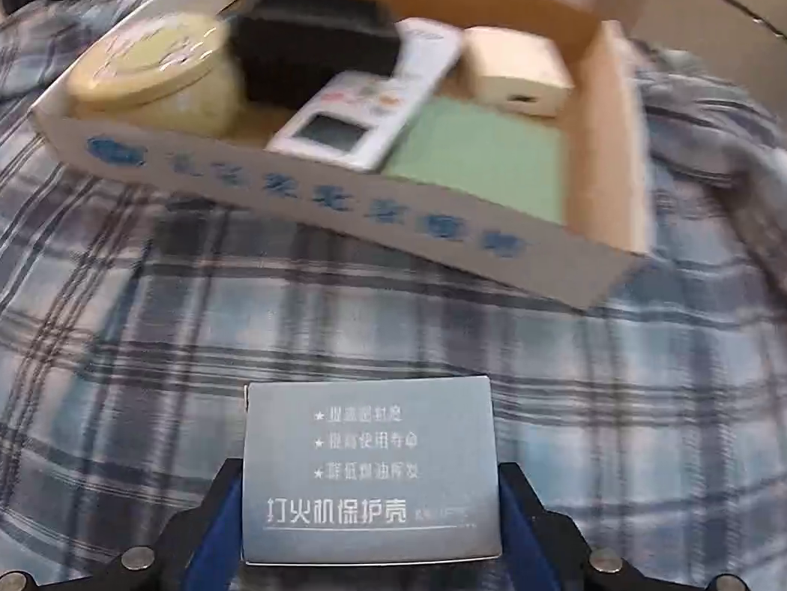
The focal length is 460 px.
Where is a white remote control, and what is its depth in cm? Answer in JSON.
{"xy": [369, 112], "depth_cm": 16.7}
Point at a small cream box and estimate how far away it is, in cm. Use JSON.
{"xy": [516, 64], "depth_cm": 18.3}
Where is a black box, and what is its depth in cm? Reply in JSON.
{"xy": [313, 41], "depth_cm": 14.8}
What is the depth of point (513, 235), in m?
0.131
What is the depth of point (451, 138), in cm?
17.8
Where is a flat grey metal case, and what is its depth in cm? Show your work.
Position in the image: (369, 469)
Opposite edges: (242, 477), (497, 468)
Size in pixels = sqrt((497 - 242)^2 + (477 - 468)^2) = 255 px
Actual size ≈ 6.2 cm
Distance from the camera = focal length * actual size / size in pixels = 460 * 6.2 / 255 = 11.2 cm
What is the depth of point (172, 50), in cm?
13.5
